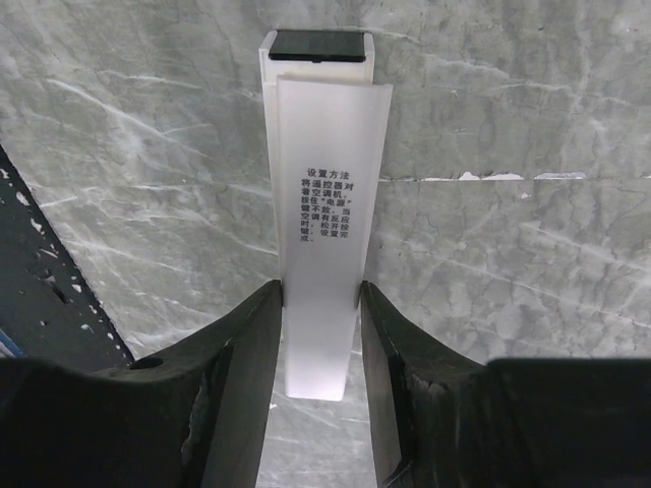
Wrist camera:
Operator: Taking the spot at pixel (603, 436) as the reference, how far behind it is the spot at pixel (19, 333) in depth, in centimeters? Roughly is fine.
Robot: About 19cm
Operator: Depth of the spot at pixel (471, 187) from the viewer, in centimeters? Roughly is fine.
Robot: About 15cm
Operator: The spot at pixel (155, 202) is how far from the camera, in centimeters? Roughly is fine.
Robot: About 16cm
